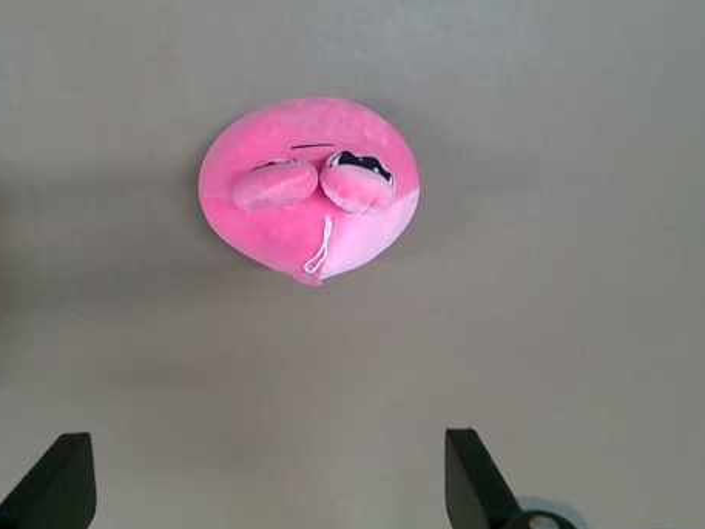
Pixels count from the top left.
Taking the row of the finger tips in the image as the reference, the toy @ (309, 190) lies above it.
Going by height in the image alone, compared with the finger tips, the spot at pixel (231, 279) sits higher.
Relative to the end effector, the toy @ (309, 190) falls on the right.
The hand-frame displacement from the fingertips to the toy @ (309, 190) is 0.013 m to the right, 0.053 m up and 0.264 m forward.
